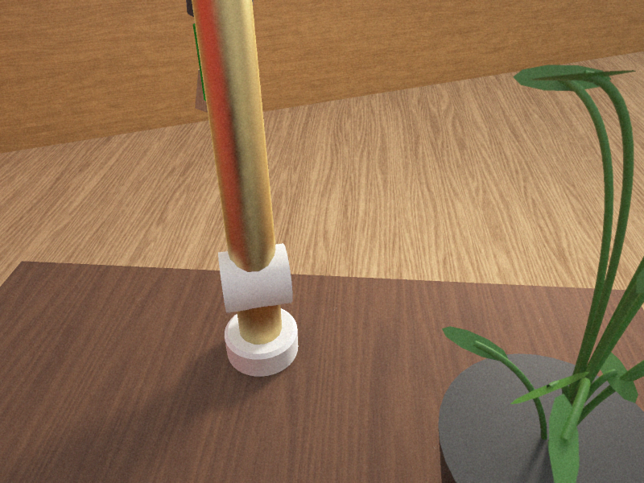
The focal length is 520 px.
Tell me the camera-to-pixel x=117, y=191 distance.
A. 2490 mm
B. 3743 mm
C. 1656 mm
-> A
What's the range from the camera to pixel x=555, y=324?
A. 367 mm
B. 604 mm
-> B
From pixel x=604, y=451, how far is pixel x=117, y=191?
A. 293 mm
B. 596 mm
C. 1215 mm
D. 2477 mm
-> D
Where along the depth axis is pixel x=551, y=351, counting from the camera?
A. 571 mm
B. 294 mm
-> A
